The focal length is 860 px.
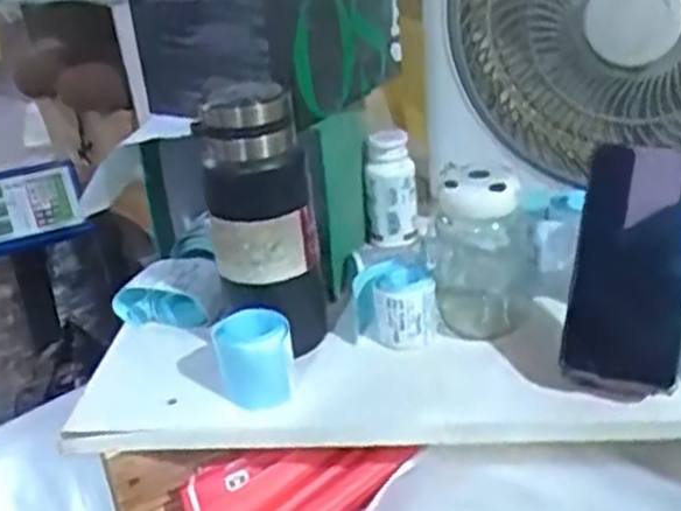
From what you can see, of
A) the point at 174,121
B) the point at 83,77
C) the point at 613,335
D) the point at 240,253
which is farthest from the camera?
the point at 83,77

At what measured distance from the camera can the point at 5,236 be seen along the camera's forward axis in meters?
1.432

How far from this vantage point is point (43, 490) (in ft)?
3.471

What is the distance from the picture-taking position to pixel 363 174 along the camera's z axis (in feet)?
2.648

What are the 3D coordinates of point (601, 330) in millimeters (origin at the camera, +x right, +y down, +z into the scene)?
(178, 51, 587)

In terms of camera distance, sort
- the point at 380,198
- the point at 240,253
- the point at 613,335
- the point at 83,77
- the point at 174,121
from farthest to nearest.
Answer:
the point at 83,77
the point at 380,198
the point at 174,121
the point at 240,253
the point at 613,335

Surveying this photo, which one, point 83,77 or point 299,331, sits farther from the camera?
point 83,77

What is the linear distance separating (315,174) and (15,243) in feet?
2.994

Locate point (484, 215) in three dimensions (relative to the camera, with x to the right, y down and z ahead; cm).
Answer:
(10.7, -3.0, 63.7)

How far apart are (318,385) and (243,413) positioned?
5.9 cm

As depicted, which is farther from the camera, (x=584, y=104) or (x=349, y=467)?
(x=584, y=104)

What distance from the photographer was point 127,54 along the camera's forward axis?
1.197 metres

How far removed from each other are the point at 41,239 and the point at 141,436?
0.897m

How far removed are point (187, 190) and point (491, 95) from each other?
0.297m

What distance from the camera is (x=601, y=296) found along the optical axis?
58.7 cm

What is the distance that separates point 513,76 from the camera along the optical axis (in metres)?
0.805

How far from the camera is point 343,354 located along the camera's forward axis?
0.676 metres

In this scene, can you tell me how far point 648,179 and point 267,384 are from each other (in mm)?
299

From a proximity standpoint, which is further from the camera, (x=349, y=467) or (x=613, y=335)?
(x=349, y=467)

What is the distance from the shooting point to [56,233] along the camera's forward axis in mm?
1440

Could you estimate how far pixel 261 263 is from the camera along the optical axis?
642mm

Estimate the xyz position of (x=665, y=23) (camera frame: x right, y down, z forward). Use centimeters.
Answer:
(25.9, -18.4, 68.6)

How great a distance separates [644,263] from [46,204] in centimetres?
103.1
